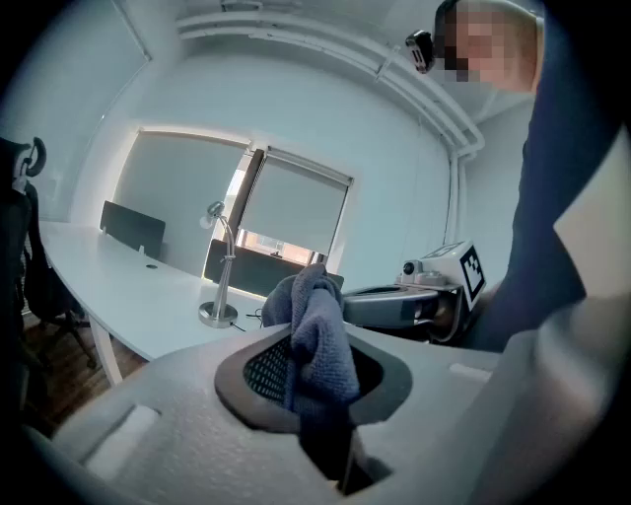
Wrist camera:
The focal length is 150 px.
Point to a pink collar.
Not visible.
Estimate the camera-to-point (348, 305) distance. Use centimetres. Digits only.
13
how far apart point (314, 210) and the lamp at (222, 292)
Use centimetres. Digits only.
85
